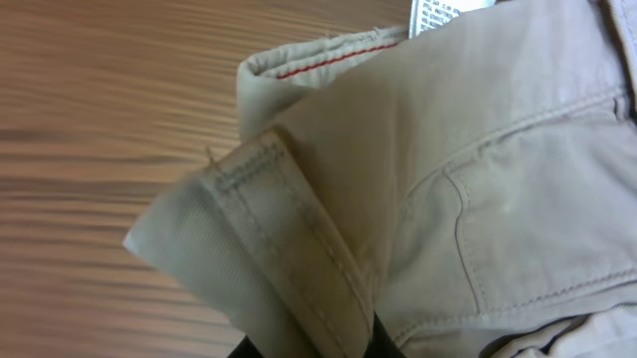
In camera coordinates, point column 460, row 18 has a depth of 15.0 cm.
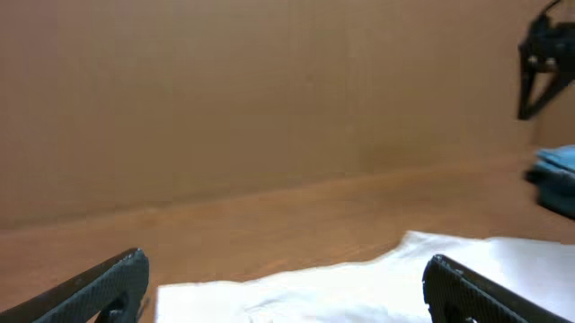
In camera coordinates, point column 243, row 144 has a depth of 62.3 cm.
